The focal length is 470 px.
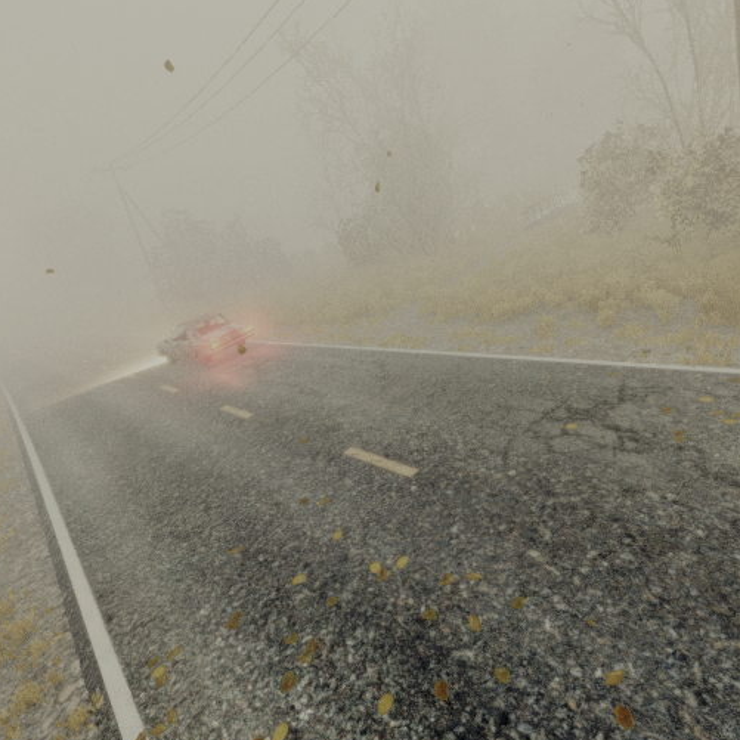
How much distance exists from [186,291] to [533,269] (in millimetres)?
30594

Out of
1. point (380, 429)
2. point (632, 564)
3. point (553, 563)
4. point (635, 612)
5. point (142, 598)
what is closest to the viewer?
point (635, 612)

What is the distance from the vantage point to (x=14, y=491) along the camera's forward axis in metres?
11.4

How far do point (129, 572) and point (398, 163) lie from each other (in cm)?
2081

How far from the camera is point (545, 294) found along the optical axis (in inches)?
471

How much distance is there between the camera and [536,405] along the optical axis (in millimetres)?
6797

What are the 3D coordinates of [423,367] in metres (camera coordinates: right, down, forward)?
(1.11, -0.09, 9.70)

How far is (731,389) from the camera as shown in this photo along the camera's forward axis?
5723 mm

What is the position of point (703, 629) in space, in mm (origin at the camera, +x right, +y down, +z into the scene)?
(2311, 1782, 3319)

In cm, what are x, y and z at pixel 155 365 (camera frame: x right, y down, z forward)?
(-830, -25, 1876)

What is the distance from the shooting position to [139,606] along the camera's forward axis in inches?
228

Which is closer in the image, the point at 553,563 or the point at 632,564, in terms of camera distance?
the point at 632,564

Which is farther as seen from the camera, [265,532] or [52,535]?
[52,535]

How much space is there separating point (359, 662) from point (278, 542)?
210 cm

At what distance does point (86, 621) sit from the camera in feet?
19.5

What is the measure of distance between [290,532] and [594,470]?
362 cm

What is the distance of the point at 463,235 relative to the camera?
25726 mm

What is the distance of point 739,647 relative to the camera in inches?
124

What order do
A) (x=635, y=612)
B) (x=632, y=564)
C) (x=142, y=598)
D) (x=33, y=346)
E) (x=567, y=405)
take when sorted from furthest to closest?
(x=33, y=346) > (x=567, y=405) > (x=142, y=598) > (x=632, y=564) > (x=635, y=612)

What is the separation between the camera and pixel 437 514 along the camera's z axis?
5.32 metres

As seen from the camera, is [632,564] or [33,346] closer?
[632,564]
